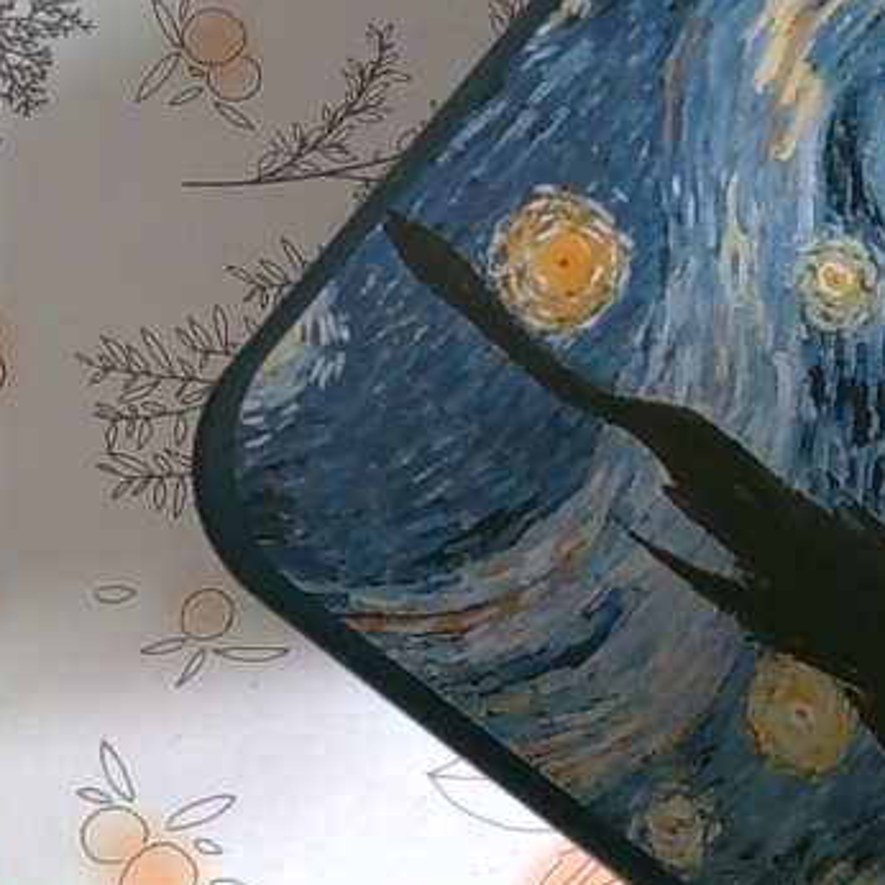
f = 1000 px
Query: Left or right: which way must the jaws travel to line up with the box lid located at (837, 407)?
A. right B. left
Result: A. right
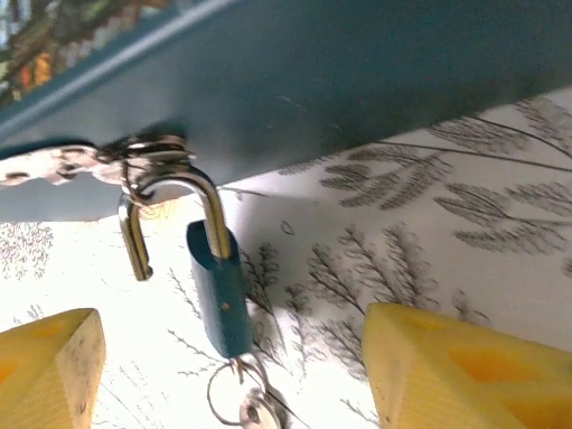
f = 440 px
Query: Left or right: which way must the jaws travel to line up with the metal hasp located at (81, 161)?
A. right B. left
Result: B. left
